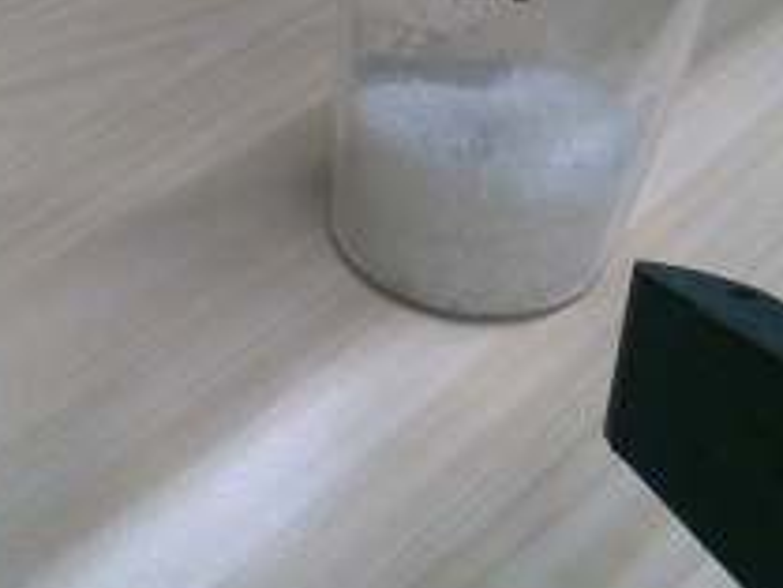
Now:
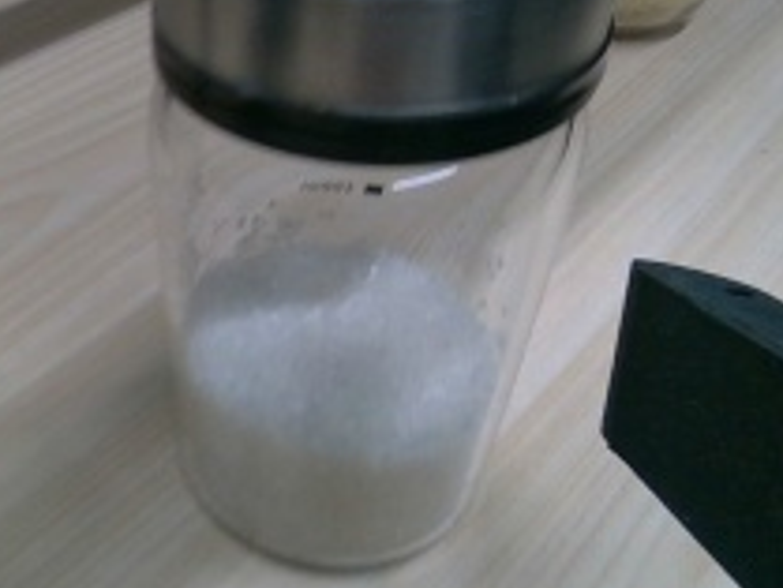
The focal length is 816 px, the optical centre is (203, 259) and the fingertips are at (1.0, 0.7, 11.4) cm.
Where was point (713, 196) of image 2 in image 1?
out of view
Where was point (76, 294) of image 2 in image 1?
[224, 114]
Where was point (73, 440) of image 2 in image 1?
[230, 222]
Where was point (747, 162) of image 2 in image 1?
out of view
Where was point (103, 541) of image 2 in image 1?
[263, 295]
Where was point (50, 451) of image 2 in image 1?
[210, 229]
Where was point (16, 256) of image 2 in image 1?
[166, 85]
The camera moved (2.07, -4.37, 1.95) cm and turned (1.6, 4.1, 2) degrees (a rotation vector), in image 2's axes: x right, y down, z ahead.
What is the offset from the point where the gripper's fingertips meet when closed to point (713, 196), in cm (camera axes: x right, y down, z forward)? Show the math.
In image 1: out of view, so can't triangulate
Depth by eye ≈ 23.2 cm
Right of the camera ≈ 14.7 cm
Down from the camera ≈ -1.8 cm
From the fingertips = (right, down, depth) - fingertips = (14.7, -1.8, 23.2) - (1.0, 0.7, 11.4) = (13.7, -2.5, 11.8) cm
Would closing now pinch that exact spot? no
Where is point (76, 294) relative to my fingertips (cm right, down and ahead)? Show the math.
In image 1: (224, 114)
Lens distortion: small
With the camera's turn undone = (224, 114) rotated by (-1.6, -4.1, -2) degrees = (161, 138)
Shift in y = 138 - 294 = -156 px
Pixels from centre = 138 - 259 = -121 px
Depth = (focal length × move down - pixels from centre × move ahead) / shift = (816 × (-4.37) - (-121) × 1.95) / (-156) = (-3565.92 - (-235.95)) / (-156) = -3329.97 / (-156) = 21.3 cm
Right of the camera = (x - centre x) × depth / focal length = (76 - 203) × 21.3 / 816 = -3.3 cm
Down from the camera = (y - centre y) × depth / focal length = (294 - 259) × 21.3 / 816 = 0.9 cm
From the fingertips = (right, down, depth) - fingertips = (-3.3, 0.9, 21.3) - (1.0, 0.7, 11.4) = (-4.3, 0.2, 9.9) cm
Would closing now pinch that exact spot? no
